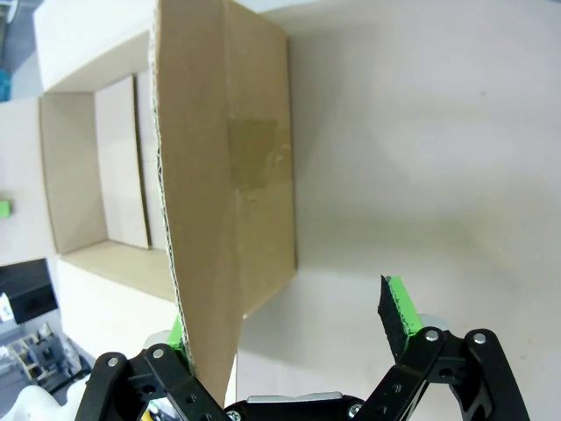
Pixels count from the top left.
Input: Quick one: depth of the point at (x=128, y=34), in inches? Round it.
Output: 9 inches.
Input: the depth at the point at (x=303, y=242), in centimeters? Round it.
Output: 32 centimeters.
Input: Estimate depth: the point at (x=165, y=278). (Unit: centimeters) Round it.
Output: 33 centimeters.
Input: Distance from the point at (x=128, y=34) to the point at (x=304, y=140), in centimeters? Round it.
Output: 20 centimeters.
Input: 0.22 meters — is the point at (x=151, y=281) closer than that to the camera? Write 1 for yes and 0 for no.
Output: 0
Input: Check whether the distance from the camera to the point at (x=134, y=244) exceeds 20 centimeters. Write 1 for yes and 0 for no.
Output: 1
